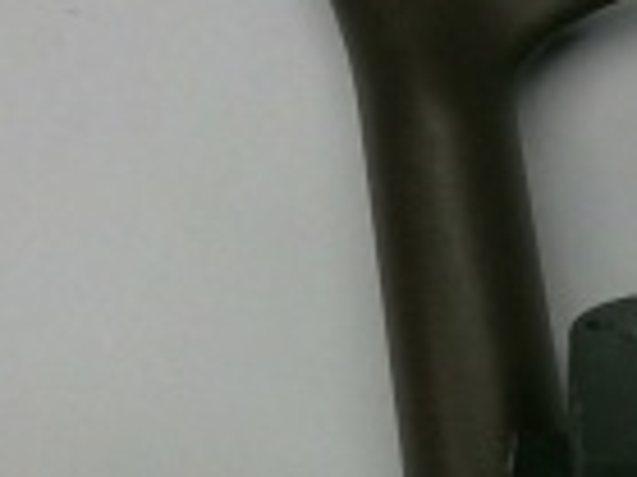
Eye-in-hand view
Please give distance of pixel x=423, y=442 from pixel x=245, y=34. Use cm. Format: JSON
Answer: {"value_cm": 6.9}
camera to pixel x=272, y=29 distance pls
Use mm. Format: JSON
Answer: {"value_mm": 141}
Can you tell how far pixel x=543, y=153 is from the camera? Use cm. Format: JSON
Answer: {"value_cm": 12.5}
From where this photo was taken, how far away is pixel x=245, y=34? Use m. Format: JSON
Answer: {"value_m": 0.142}
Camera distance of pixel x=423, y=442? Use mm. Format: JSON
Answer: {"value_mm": 95}
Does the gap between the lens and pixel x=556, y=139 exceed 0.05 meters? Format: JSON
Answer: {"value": true}
